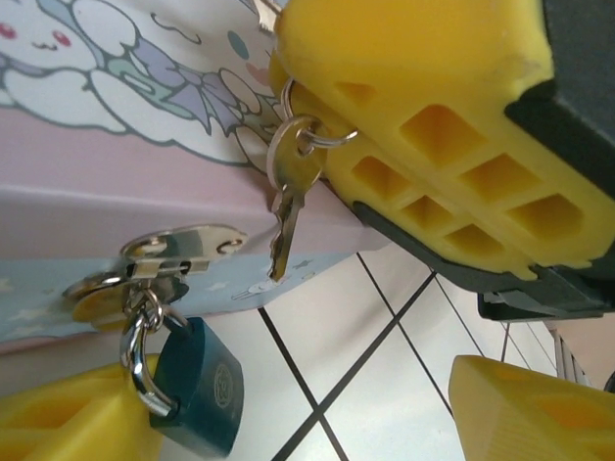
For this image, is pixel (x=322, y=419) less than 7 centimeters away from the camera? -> Nope
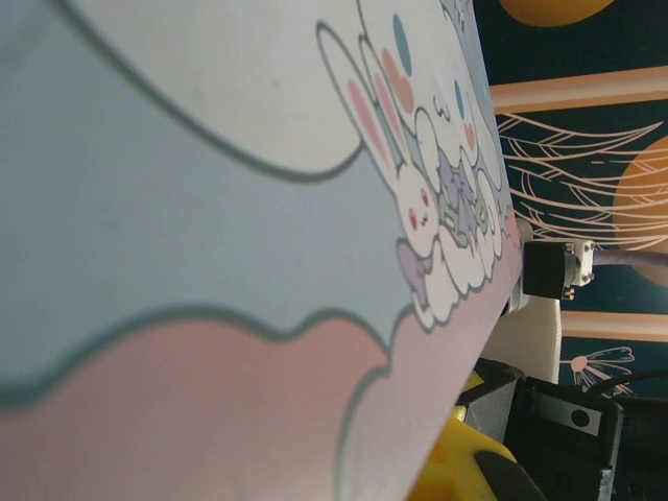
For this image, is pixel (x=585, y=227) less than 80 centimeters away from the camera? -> Yep
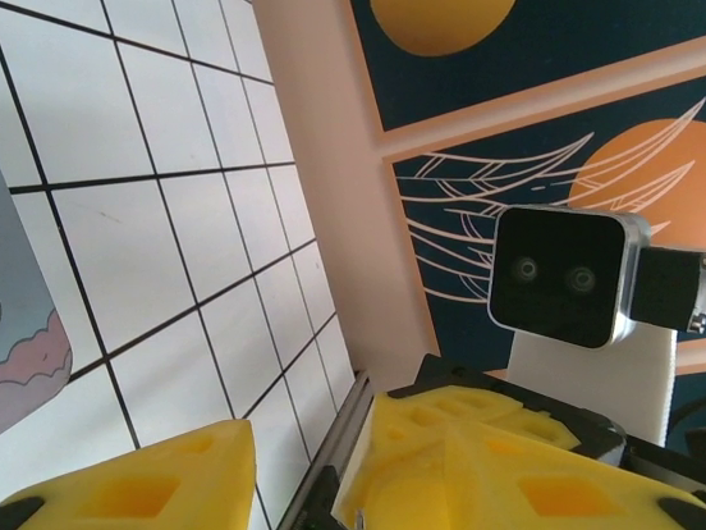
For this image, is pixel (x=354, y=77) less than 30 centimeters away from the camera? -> Nope
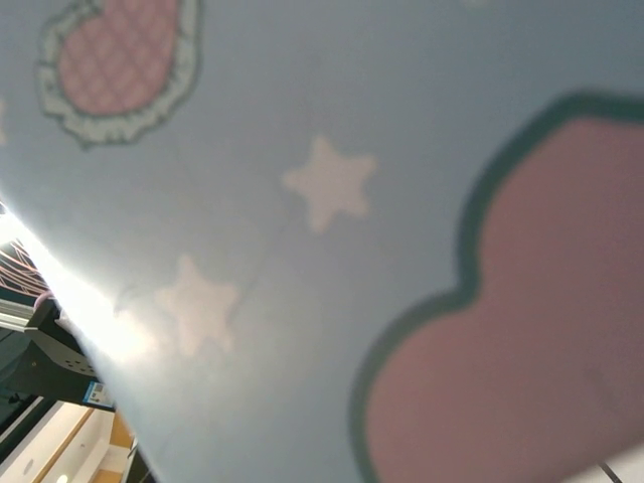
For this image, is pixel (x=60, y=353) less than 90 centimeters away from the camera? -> Yep
